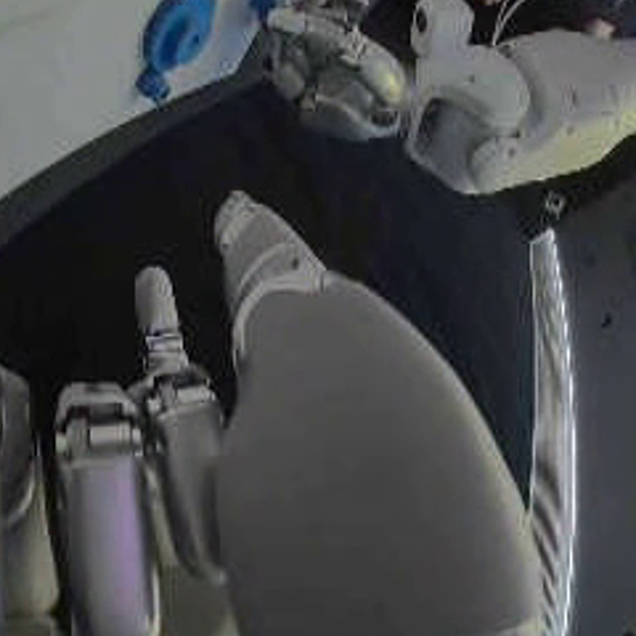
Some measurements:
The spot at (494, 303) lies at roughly 1.75 meters from the camera.
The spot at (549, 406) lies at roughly 1.71 meters from the camera.
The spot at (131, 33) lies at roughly 0.18 meters from the camera.
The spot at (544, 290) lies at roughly 2.30 meters from the camera.
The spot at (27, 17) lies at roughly 0.10 meters from the camera.
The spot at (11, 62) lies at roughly 0.11 meters from the camera.
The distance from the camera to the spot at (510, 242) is 2.28 meters.
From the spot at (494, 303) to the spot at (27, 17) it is 1.94 meters.
